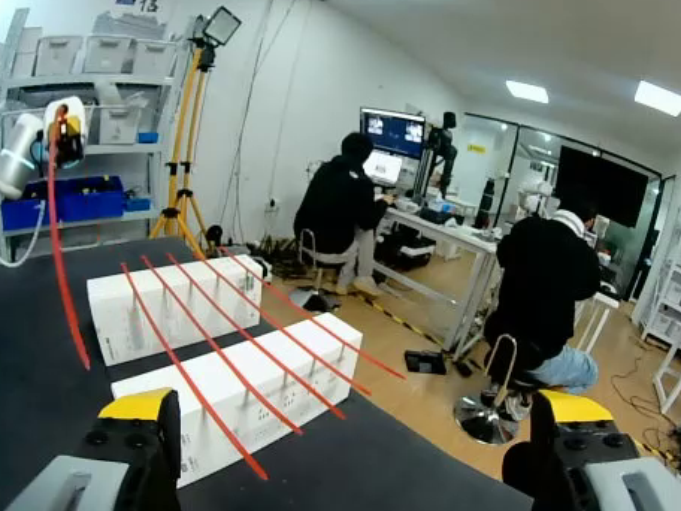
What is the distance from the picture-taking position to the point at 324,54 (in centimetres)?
278.8

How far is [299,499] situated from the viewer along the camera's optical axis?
24.4 centimetres

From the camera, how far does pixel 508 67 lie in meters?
3.012

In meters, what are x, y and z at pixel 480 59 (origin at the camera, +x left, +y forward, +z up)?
(-1.696, 3.073, 2.457)

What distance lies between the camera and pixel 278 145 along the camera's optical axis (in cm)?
286.7

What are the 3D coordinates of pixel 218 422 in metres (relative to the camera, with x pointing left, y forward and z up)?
(0.095, 0.205, -0.127)

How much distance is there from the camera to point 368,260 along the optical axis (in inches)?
90.69

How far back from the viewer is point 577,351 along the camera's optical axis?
3.593ft

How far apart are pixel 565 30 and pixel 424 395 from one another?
117.92 inches

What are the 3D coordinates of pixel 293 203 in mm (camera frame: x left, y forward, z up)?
(498, 3269, 542)

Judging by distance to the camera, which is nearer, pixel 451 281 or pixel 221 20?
pixel 221 20

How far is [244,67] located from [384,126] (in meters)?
1.321

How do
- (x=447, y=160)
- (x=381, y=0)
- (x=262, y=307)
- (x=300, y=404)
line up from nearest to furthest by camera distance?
(x=300, y=404) → (x=262, y=307) → (x=381, y=0) → (x=447, y=160)

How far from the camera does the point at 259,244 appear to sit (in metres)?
3.012

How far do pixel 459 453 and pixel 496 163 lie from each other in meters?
5.295

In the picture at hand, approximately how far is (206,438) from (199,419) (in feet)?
0.099

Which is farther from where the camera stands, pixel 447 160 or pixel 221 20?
pixel 447 160

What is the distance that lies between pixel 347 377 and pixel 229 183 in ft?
8.501

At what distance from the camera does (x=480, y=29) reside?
2.290m

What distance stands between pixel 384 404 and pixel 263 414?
1282 millimetres

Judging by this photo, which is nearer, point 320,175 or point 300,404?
point 300,404

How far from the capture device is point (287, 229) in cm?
332.7

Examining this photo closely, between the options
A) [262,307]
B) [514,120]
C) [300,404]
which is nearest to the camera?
[300,404]
